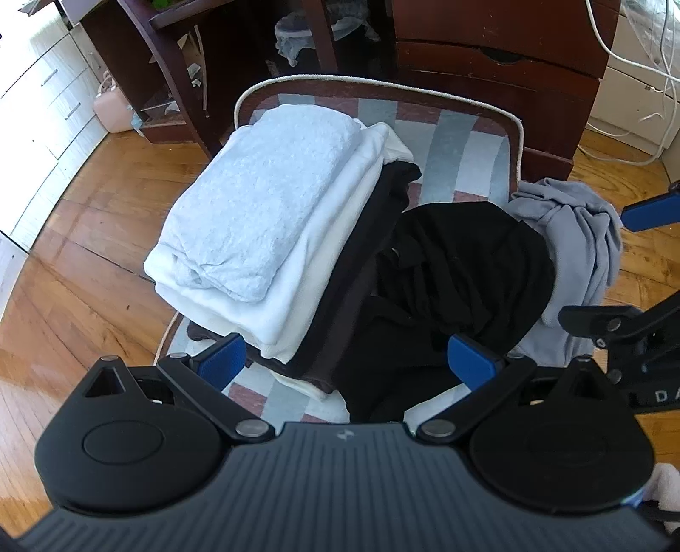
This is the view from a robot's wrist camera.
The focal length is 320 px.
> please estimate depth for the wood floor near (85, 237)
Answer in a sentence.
The camera is 27.2 in from the wood floor near (85, 237).
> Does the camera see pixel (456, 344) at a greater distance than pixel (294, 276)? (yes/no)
No
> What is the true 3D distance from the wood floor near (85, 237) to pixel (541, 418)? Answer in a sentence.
My estimate is 39.8 in.
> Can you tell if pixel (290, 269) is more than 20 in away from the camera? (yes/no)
No
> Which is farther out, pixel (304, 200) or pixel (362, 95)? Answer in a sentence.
Pixel (362, 95) is farther.
